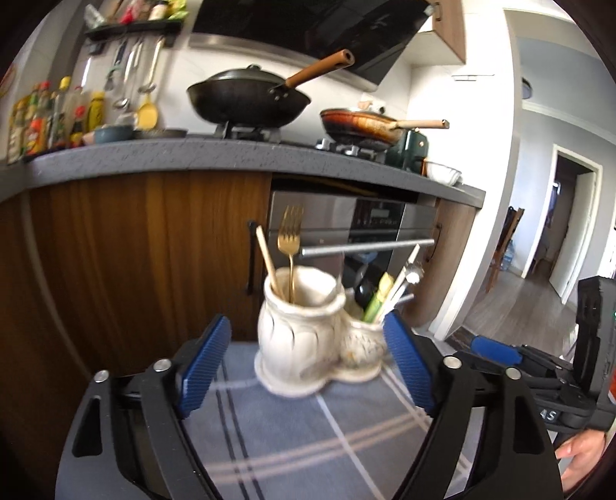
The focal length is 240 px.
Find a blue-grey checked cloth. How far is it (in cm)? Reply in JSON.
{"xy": [349, 441], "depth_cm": 21.6}
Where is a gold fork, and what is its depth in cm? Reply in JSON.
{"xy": [289, 230], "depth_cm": 27.5}
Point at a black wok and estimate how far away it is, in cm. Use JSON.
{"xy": [255, 98], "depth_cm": 44.9}
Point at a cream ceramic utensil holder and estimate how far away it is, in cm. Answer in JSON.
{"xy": [296, 358], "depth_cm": 22.7}
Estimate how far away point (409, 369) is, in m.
0.086
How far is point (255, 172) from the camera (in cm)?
37.7
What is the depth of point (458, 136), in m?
0.932
